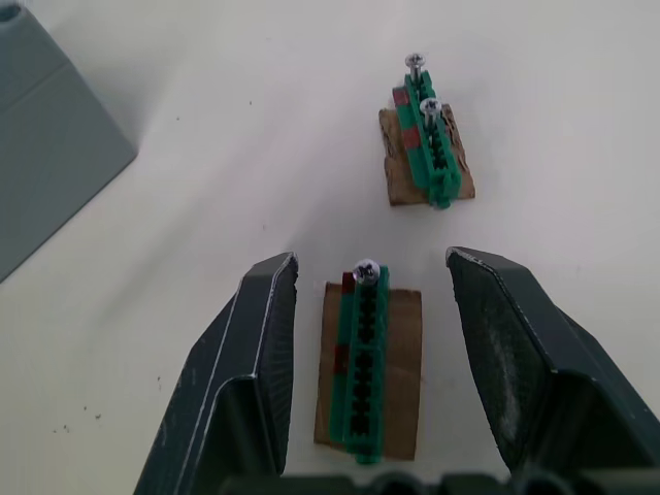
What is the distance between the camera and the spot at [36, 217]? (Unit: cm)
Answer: 13.0
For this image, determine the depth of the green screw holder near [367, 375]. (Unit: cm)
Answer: 10.0
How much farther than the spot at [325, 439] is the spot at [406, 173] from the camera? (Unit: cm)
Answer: 3.2
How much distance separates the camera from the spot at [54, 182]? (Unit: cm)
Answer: 12.8
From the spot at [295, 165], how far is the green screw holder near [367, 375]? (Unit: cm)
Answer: 7.6
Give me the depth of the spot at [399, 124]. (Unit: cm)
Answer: 14.2
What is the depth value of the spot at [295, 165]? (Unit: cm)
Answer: 14.2
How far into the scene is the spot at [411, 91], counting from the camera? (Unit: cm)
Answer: 13.4
